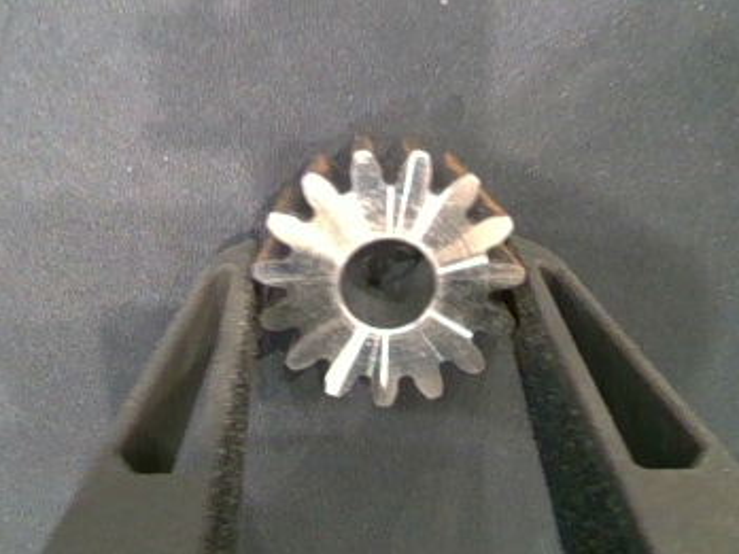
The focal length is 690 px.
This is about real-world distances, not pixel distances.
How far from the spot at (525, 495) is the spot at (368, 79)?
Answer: 3.6 in
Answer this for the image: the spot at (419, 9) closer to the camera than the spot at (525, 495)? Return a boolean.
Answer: true
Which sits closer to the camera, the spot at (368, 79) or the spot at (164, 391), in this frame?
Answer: the spot at (164, 391)
